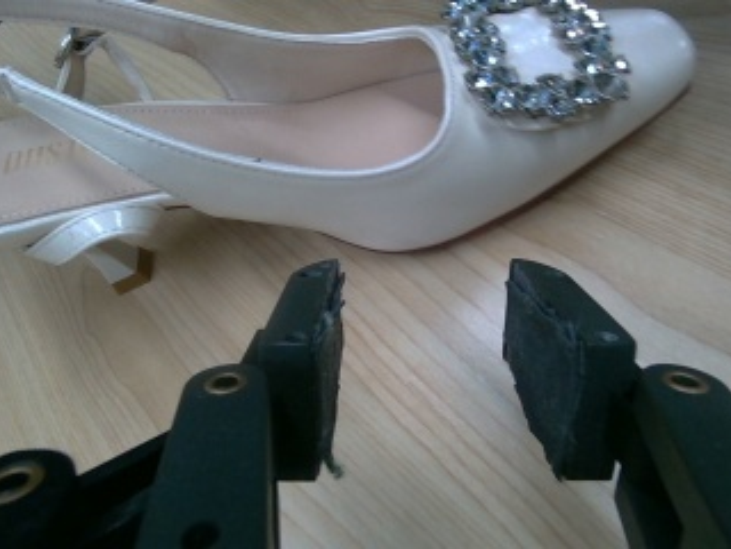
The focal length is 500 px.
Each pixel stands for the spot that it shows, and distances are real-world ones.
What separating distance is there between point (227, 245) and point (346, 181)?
0.079 metres

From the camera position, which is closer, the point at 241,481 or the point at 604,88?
the point at 241,481

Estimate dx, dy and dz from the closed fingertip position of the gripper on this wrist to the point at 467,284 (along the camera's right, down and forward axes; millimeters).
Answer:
(18, -3, 38)

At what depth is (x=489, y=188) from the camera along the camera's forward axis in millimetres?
141

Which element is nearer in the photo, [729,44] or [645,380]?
[645,380]

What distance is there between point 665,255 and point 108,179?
0.169 meters

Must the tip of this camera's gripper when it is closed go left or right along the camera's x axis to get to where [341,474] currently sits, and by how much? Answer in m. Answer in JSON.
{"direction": "left", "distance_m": 0.020}

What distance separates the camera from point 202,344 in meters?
0.176

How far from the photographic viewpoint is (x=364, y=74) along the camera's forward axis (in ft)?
0.589

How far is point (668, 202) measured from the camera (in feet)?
0.459

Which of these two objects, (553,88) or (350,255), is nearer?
(553,88)

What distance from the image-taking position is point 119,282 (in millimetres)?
202

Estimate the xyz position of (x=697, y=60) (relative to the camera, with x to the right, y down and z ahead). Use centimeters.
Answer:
(11.0, -7.1, 15.9)

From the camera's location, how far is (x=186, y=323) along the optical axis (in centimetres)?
18.4

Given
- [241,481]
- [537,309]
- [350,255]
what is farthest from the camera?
[350,255]

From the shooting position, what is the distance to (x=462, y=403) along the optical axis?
134mm

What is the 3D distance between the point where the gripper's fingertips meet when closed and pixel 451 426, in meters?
0.041

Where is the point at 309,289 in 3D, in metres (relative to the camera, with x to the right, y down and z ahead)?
(-0.010, 0.003, 0.089)

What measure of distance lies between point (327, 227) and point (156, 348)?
0.082 metres

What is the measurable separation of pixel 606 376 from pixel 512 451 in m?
0.062

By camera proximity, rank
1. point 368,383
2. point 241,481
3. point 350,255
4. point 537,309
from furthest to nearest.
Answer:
point 350,255
point 368,383
point 537,309
point 241,481

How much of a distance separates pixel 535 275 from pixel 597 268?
2.19 inches

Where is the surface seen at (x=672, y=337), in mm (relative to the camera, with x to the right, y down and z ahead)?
(78, 16, 123)

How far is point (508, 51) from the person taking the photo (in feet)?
0.434

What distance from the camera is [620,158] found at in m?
0.152

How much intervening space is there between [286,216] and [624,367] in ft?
0.344

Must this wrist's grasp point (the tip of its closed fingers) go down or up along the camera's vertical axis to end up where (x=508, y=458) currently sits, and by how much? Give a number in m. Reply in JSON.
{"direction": "down", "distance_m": 0.040}
